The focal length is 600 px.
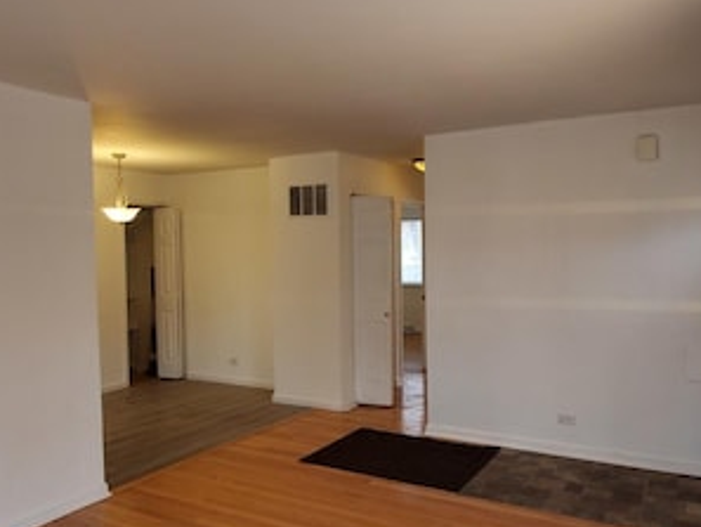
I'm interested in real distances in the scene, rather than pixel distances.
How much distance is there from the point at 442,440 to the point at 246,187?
354 centimetres

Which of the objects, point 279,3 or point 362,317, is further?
point 362,317

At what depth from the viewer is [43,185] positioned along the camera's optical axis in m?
3.51

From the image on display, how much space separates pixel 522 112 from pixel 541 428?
2283 millimetres

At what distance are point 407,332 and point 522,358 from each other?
5581 millimetres

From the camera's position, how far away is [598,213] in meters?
4.06

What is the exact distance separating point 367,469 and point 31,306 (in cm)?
232

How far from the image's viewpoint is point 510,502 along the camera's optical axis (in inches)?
137

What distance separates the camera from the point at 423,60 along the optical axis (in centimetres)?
288

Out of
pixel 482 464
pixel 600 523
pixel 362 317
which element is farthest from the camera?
pixel 362 317

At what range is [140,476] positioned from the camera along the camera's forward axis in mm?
4113

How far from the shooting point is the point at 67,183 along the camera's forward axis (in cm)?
362

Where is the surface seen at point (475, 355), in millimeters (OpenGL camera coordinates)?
(991, -720, -4597)

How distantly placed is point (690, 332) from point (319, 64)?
2.90 m

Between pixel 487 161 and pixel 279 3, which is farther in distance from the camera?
pixel 487 161

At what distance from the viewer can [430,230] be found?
474cm

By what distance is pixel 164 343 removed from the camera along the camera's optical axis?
7.28 meters

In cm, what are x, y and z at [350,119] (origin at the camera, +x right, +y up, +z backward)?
(2, 100, -419)

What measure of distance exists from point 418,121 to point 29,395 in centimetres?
298

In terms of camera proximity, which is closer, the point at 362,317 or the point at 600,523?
the point at 600,523

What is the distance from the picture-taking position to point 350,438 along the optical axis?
477 centimetres

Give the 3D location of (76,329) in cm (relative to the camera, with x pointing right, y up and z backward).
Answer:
(-163, -40, -370)

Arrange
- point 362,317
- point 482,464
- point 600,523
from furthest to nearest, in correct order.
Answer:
1. point 362,317
2. point 482,464
3. point 600,523
